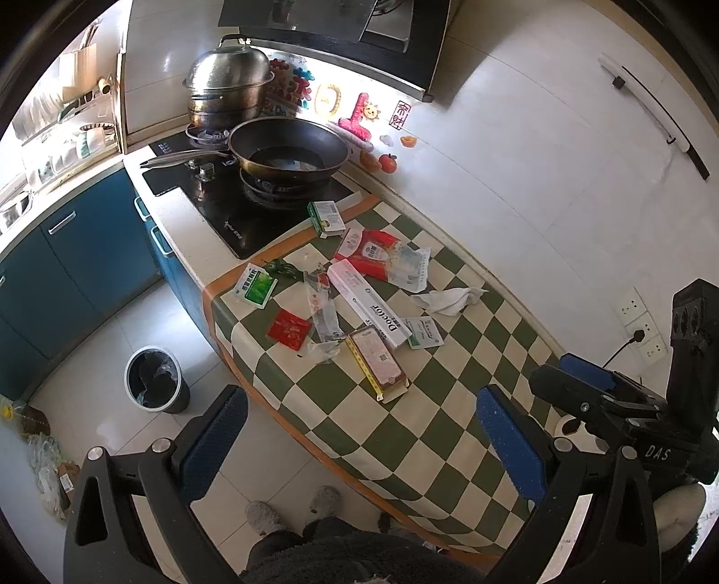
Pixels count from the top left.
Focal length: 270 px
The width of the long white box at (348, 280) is 2.2 in.
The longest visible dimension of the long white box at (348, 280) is 8.3 in.
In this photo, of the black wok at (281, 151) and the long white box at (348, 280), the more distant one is the black wok.
